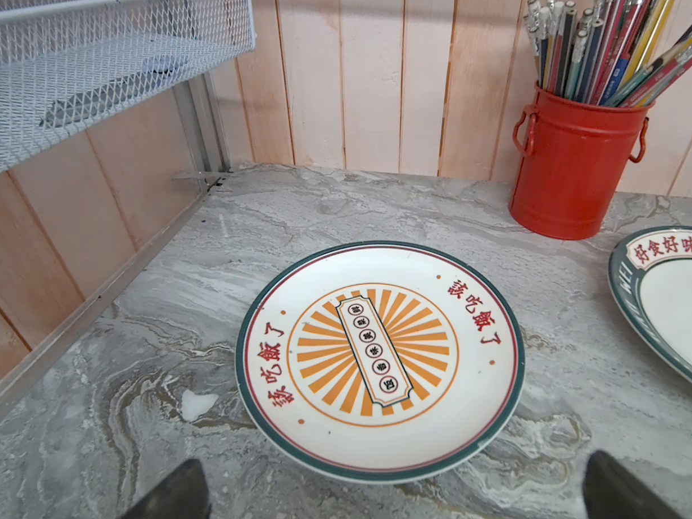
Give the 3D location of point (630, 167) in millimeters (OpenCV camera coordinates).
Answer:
(335, -101, 407)

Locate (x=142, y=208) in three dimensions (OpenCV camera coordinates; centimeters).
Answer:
(-20.7, -5.0, 42.6)

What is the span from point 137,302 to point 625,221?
44.5cm

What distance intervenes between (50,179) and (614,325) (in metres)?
0.451

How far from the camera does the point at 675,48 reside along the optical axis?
0.778ft

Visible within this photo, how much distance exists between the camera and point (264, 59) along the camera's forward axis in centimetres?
44.7

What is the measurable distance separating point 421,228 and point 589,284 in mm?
154

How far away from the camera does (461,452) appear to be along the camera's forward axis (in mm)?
183

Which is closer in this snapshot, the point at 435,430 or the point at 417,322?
the point at 435,430

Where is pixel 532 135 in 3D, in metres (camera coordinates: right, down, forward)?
(0.165, -0.102, 0.316)

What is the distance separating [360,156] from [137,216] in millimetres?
250

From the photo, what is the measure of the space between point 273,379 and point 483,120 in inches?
13.71

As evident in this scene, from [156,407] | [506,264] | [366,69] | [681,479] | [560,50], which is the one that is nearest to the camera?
[681,479]

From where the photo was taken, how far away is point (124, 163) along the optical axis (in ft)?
1.315

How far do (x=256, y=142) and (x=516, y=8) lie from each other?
33.0 centimetres

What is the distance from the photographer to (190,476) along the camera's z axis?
9.2 cm

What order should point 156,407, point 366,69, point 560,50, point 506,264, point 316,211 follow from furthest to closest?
point 366,69, point 316,211, point 506,264, point 560,50, point 156,407

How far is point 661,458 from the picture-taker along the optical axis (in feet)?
0.611

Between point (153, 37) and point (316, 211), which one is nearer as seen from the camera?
point (153, 37)

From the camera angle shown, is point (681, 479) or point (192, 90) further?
point (192, 90)

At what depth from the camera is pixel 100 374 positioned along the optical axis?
0.853 ft

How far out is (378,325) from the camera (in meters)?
0.269

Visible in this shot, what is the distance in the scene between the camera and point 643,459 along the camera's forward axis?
0.187 m
